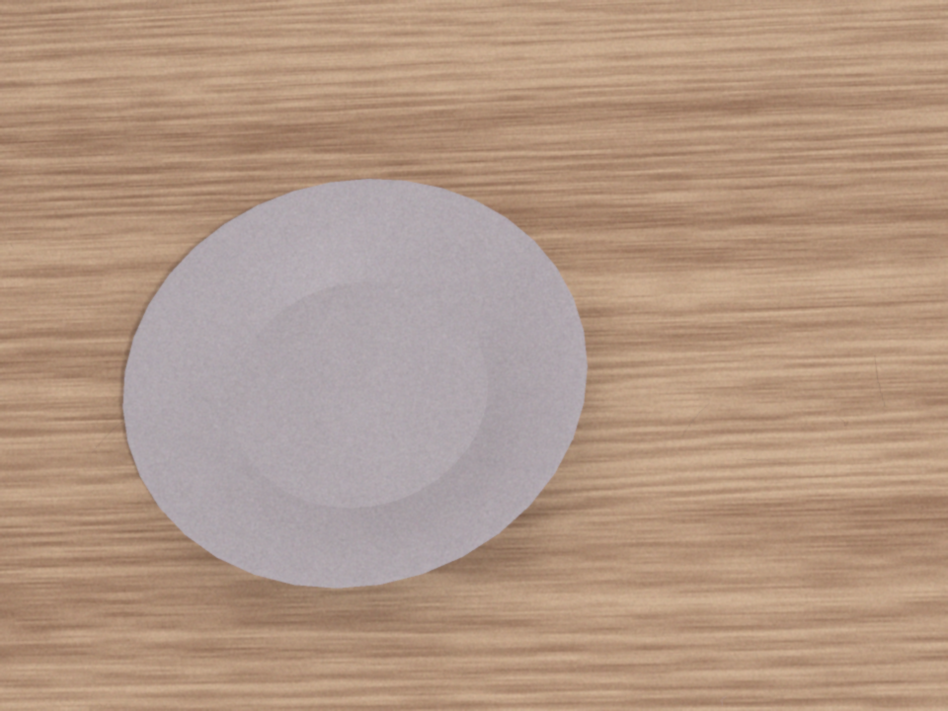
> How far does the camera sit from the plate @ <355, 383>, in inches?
24.4
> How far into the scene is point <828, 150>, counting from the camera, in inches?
26.0
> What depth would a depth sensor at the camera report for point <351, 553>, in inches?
22.6
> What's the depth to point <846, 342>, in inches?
24.3
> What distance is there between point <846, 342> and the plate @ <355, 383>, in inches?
7.2
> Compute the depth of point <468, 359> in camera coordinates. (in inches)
24.5
